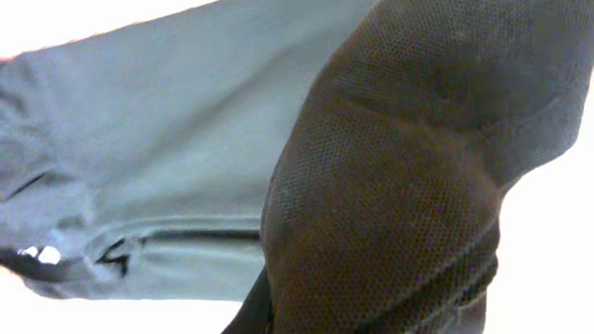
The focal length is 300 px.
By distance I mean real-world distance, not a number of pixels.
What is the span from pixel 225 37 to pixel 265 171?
3.17 inches

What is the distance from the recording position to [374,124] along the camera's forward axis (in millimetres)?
85

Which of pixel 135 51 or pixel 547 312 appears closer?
pixel 547 312

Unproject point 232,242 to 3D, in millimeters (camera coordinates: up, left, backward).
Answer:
(-56, 45, -218)

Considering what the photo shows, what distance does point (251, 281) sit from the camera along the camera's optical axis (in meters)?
0.226

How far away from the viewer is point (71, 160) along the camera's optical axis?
0.760ft

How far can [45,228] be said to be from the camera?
9.70 inches

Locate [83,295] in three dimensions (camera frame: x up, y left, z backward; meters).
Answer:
(-0.134, 0.218, -0.308)

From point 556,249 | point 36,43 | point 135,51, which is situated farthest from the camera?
point 36,43

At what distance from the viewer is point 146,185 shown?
0.735 feet

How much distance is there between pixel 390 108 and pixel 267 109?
3.86 inches

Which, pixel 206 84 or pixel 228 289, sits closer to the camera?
pixel 206 84

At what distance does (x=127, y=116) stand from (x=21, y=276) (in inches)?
7.63

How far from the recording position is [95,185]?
0.231 m

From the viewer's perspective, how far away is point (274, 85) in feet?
0.550

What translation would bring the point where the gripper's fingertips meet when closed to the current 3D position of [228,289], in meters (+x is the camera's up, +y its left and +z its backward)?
(-0.064, 0.052, -0.143)

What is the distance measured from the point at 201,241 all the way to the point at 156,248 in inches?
1.97

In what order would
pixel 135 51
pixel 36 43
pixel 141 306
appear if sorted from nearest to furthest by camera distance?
pixel 135 51 < pixel 36 43 < pixel 141 306

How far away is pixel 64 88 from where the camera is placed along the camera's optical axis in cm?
22.6

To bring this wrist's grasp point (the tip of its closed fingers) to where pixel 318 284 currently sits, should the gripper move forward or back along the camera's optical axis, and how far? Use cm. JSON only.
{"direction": "back", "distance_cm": 2.8}

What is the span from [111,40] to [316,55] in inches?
5.54

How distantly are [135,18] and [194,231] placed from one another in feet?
0.490

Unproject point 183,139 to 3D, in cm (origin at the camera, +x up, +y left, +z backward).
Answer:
(1.8, 7.5, -20.3)

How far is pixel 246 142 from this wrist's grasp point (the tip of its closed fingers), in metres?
0.108

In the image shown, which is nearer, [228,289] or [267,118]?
[267,118]

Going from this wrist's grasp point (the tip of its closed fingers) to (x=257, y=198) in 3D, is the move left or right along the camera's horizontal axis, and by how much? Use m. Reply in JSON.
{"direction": "left", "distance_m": 0.024}

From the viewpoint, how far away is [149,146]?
213 mm
